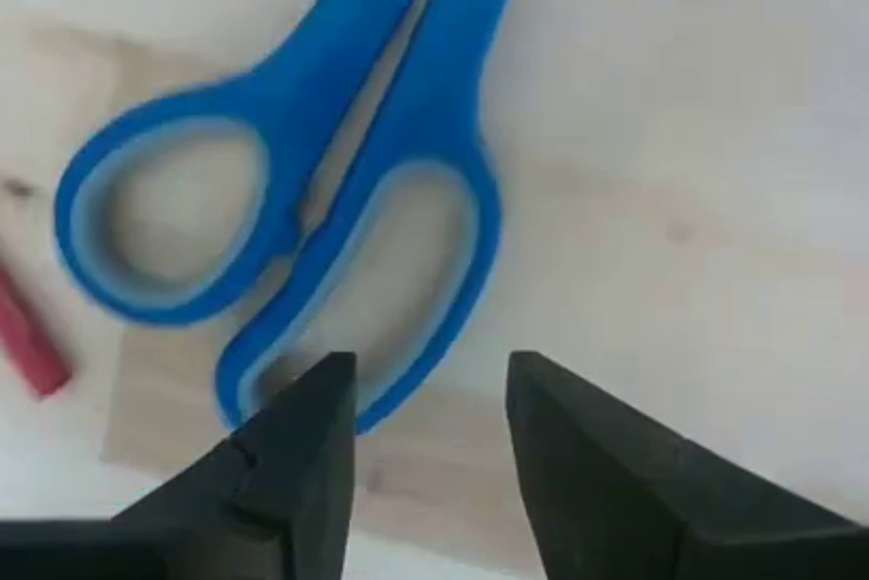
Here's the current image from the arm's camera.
the scissors at (401,107) lateral offset from jaws: 0.005 m left.
in-hand camera vertical offset from the gripper's centerline to the scissors at (401,107): 0.038 m up.
